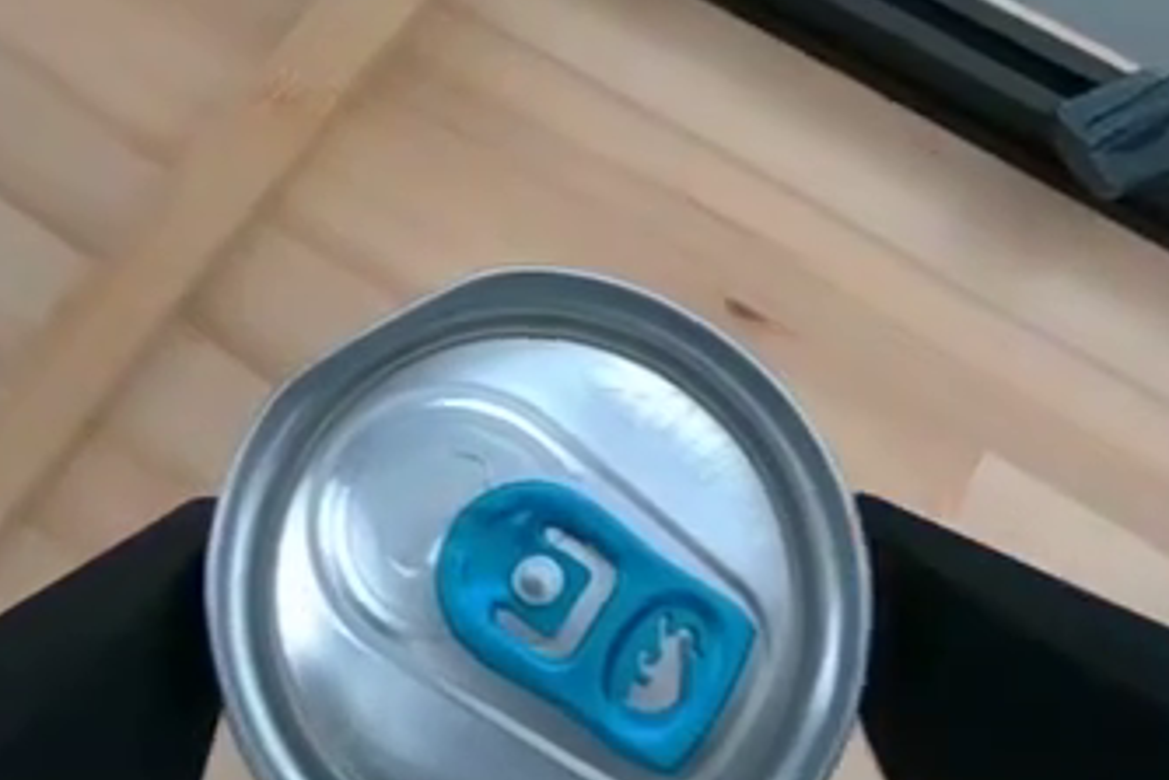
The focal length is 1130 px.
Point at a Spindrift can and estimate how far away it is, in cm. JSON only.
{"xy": [540, 596], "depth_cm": 8.7}
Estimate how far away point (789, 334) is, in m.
0.235
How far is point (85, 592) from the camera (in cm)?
8.2
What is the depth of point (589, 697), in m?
0.083
